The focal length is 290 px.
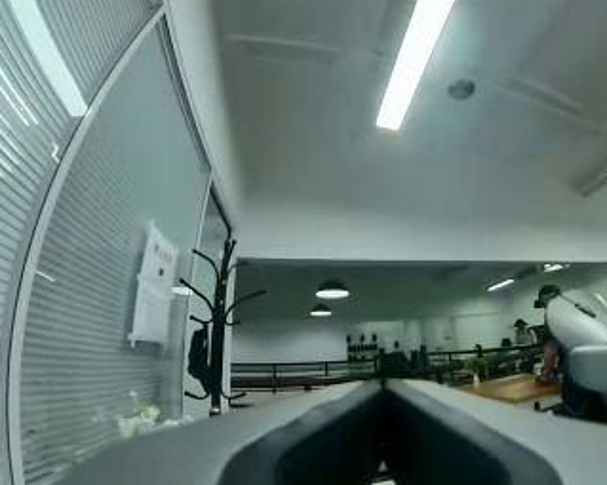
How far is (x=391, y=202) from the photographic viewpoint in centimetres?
301.6

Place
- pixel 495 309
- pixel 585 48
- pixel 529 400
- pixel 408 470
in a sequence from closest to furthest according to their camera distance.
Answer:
pixel 408 470, pixel 529 400, pixel 585 48, pixel 495 309

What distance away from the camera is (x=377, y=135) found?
3067mm

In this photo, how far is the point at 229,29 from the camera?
177.7 cm

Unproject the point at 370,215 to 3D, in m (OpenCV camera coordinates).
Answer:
(0.692, -0.284, 2.957)

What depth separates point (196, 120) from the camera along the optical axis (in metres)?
1.47

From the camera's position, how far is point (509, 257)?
2.78 metres

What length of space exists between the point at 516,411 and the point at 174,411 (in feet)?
5.31

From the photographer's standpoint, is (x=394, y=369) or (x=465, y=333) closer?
(x=394, y=369)

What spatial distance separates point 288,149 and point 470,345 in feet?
14.66

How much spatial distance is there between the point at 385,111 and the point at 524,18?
1.54 meters

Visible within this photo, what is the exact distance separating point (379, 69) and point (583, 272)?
5.63 m

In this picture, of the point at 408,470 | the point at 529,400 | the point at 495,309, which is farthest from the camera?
the point at 495,309

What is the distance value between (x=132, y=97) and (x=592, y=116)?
4.25 metres

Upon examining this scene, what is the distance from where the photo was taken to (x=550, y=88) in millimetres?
2040

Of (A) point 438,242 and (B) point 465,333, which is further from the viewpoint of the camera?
(B) point 465,333

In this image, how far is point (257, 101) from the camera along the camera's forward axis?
9.049 ft

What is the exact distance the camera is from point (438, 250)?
2.82 metres

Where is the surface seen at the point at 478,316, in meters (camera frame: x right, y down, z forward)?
(3.155, 1.405, 4.526)

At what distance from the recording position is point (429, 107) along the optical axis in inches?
103.51

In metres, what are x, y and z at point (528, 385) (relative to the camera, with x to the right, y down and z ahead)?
(1.767, 1.207, 1.734)

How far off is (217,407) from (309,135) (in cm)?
280.3

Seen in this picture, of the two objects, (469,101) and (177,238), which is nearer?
(177,238)
